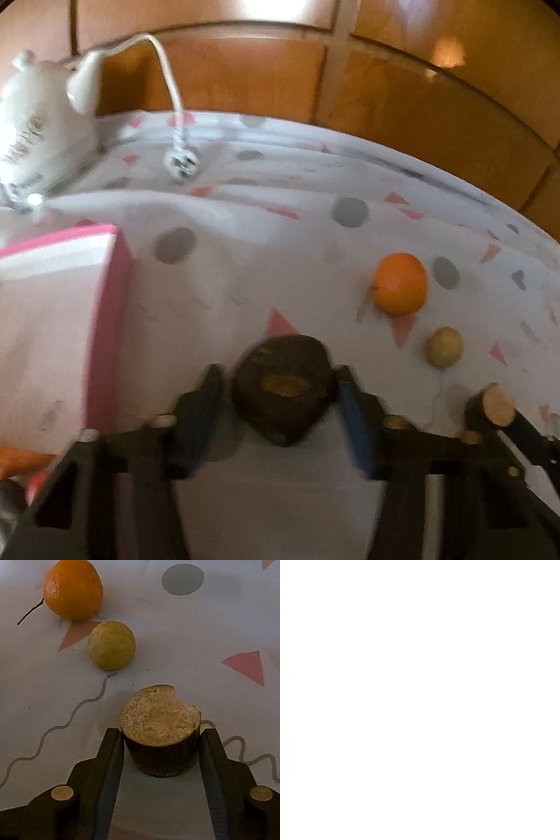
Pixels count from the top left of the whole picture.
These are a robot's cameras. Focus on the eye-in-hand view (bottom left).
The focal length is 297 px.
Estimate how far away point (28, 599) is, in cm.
20.4
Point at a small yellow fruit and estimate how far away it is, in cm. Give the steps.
Position in the image: (112, 645)
Edge pixels: (111, 621), (111, 671)
Size in the image = 671 - 621 = 50 px
Physical size ≈ 2.7 cm
Distance from the camera = focal length · physical size / size in the image = 297 · 2.7 / 50 = 16.0 cm
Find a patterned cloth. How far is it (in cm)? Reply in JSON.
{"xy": [264, 591], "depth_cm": 20.0}
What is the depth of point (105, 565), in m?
0.227
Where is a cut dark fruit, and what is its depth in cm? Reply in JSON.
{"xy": [160, 731], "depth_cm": 11.1}
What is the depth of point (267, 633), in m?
0.175
